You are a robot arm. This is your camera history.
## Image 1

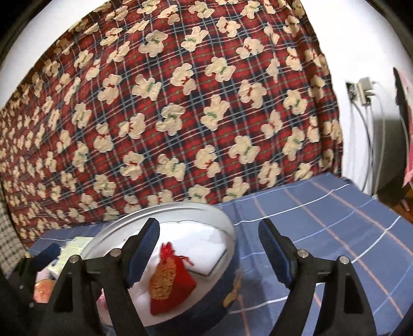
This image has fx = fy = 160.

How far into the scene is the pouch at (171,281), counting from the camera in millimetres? 153 mm
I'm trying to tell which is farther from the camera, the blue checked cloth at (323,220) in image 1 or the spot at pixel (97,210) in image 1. the spot at pixel (97,210) in image 1
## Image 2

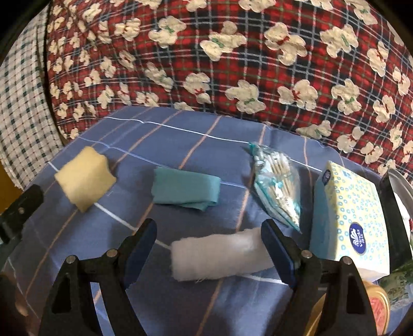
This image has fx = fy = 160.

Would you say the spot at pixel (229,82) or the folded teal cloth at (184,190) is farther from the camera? the spot at pixel (229,82)
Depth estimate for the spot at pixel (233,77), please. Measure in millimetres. 241 mm
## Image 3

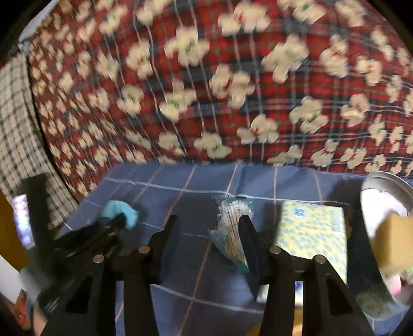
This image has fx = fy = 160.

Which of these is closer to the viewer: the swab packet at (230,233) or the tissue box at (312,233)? the tissue box
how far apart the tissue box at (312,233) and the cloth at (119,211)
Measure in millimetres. 252 mm
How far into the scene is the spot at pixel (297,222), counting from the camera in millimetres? 159 mm
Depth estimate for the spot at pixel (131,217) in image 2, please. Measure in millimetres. 147 mm
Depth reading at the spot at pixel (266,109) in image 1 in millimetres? 345 mm
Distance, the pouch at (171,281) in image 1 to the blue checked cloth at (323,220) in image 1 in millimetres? 280 mm
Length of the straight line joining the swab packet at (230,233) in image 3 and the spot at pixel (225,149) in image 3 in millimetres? 184 mm
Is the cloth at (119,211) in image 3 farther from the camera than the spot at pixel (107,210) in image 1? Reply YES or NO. NO
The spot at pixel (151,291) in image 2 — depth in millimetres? 99 mm
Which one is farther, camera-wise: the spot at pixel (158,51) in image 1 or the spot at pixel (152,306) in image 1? the spot at pixel (158,51) in image 1
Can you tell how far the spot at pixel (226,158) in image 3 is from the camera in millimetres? 342 mm
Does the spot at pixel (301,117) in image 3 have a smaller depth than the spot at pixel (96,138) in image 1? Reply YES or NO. YES
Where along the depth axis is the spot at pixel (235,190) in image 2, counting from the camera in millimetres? 175 mm
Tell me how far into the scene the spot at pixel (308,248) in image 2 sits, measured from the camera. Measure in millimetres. 126 mm
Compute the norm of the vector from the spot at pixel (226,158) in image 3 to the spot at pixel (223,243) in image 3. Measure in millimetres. 201 mm
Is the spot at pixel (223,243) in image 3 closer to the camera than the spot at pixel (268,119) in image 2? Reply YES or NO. YES
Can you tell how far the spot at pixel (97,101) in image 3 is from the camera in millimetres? 292 mm
